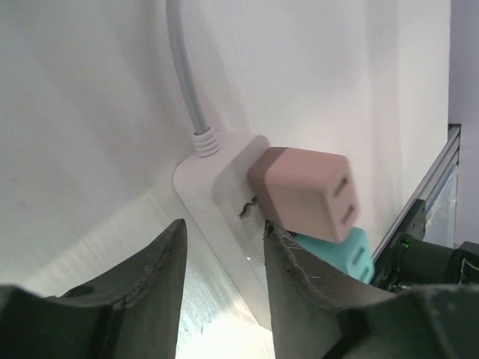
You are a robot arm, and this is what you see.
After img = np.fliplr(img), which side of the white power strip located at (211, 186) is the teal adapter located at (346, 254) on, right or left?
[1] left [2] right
1
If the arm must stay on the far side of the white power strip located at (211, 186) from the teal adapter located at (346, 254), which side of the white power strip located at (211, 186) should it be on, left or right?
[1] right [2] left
2
